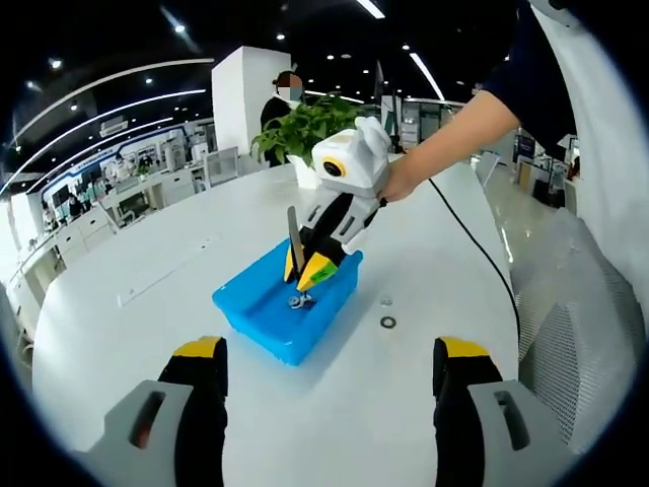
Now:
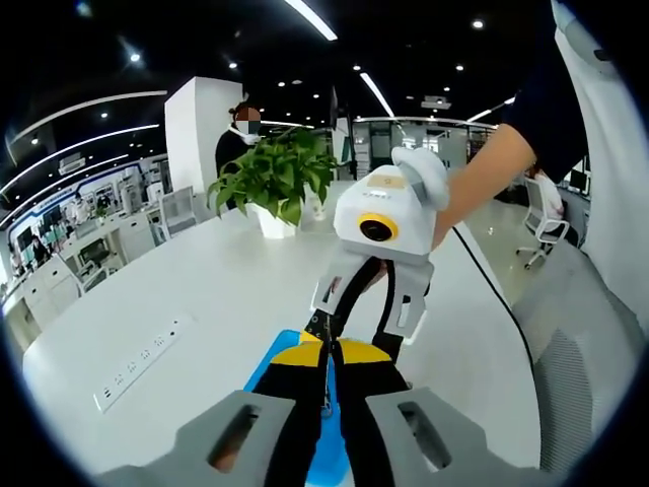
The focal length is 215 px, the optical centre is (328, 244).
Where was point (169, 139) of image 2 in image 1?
[216, 104]
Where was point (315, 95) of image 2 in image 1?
[365, 71]
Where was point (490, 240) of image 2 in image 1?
[523, 238]
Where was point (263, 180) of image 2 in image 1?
[301, 135]
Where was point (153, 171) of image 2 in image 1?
[198, 134]
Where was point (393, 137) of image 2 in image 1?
[443, 121]
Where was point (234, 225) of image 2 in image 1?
[273, 178]
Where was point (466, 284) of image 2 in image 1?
[471, 243]
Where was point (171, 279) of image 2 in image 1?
[209, 214]
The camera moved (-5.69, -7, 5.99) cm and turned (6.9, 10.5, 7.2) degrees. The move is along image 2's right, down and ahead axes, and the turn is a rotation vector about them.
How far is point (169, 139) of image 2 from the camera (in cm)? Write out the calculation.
In image 1: (216, 104)
Lens distortion: too large to triangulate
Depth ≈ 248.1 cm
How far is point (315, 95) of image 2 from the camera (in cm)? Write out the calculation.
In image 1: (365, 71)
Lens distortion: too large to triangulate
Depth ≈ 415.2 cm
